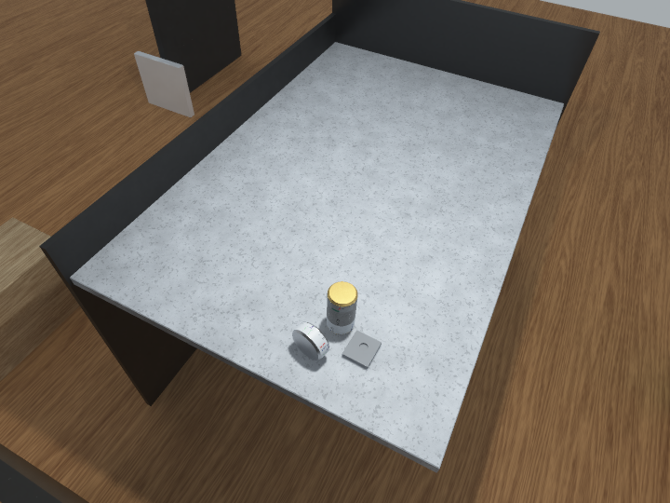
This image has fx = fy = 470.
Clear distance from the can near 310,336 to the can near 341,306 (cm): 5 centimeters
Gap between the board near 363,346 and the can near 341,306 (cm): 1 centimeter
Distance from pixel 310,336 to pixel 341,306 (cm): 9 centimeters
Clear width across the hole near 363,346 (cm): 2 centimeters
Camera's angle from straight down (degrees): 41 deg
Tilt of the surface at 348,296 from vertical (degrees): 89 deg
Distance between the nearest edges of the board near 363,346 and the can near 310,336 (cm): 3 centimeters
